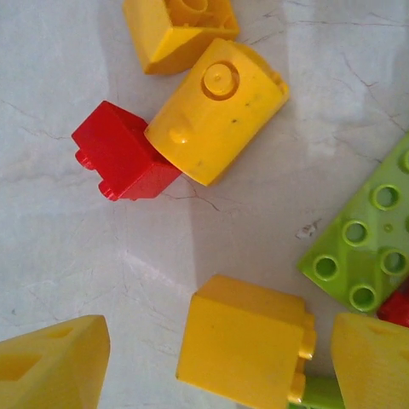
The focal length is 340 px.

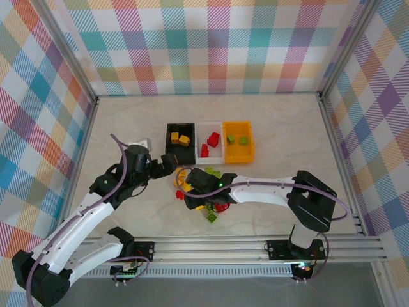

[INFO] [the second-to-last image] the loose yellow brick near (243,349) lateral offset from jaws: Right by 0.3 inches.
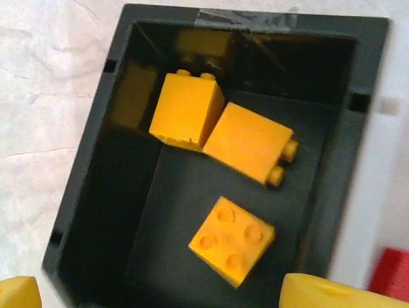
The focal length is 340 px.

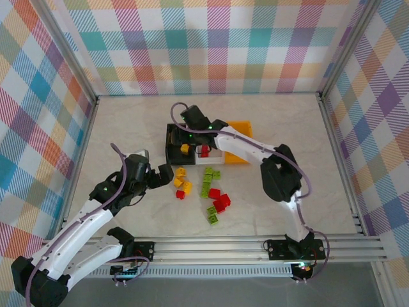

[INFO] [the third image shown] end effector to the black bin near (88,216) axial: 3.2 inches.
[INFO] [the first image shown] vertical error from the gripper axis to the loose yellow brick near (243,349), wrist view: Down by 0.7 inches.
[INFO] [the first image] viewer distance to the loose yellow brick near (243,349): 4.3 inches.
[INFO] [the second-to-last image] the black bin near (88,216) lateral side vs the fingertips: Left.
